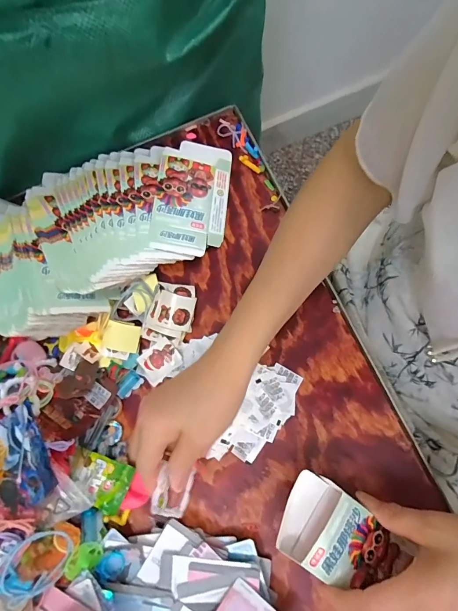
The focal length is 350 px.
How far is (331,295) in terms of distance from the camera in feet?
1.258

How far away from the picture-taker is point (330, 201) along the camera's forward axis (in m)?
0.305

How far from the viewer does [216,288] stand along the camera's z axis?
39.9 cm

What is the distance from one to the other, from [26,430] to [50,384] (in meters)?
0.062

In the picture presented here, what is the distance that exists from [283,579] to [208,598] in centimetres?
7.1

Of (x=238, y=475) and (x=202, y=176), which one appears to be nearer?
(x=238, y=475)

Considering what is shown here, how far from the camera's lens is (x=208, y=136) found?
0.455m

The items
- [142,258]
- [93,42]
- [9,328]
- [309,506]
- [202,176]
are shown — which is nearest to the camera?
[93,42]

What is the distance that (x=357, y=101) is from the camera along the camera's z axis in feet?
3.408

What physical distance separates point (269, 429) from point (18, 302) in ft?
0.892

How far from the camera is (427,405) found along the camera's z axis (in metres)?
0.378

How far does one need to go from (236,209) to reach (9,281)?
0.833ft

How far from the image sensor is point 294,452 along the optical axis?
0.351 meters

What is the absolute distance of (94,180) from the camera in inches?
15.51

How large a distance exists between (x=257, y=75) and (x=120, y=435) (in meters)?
0.484

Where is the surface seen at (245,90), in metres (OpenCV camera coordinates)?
(0.023, -0.297, 0.490)

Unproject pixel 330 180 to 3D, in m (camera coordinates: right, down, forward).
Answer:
(0.086, -0.106, 0.301)

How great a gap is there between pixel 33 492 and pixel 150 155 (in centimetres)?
36.3

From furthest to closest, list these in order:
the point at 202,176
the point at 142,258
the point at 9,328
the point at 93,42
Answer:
the point at 202,176
the point at 142,258
the point at 9,328
the point at 93,42

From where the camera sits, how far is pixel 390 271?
36.8 centimetres

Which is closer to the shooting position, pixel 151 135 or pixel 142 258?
pixel 142 258

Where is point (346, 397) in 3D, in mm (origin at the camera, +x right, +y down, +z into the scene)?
(119, 93, 358)
